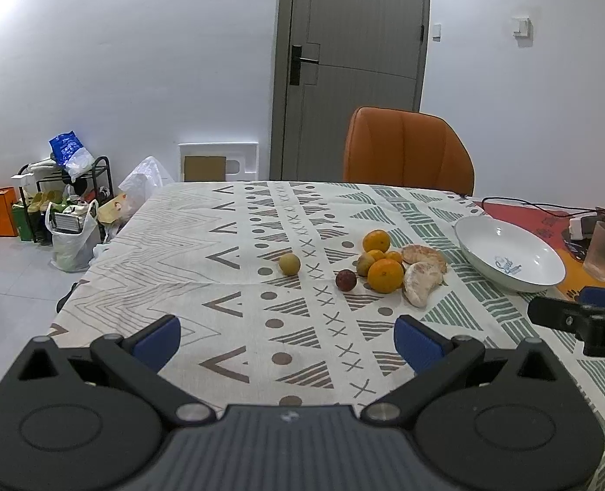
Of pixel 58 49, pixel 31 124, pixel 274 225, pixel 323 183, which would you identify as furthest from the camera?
pixel 31 124

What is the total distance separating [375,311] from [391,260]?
67 mm

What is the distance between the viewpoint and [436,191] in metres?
0.720

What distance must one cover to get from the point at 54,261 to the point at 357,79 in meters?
2.050

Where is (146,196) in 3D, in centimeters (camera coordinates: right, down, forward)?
(-82.6, -25.7, 156.9)

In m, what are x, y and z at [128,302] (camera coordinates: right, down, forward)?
(-0.192, 0.064, 0.318)

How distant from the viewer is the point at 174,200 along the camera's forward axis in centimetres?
56.3

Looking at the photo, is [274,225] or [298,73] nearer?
[274,225]

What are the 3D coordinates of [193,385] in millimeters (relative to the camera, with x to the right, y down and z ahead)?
(-90, 117, 241)

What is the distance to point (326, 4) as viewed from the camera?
141.2 cm

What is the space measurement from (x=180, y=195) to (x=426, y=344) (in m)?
0.569

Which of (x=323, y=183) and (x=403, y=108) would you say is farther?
(x=403, y=108)

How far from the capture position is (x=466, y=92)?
1.299 m

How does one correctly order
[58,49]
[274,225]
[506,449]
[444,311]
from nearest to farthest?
[506,449], [444,311], [274,225], [58,49]

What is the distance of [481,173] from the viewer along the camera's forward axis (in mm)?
1284

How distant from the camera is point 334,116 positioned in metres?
1.747

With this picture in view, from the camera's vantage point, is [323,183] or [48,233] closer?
[323,183]

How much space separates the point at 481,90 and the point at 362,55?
2.358ft

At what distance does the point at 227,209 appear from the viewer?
0.543 meters

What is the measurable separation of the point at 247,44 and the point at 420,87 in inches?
41.14

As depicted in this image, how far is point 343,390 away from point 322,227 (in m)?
0.285

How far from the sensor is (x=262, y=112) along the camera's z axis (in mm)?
1688

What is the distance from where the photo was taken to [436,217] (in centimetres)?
58.2
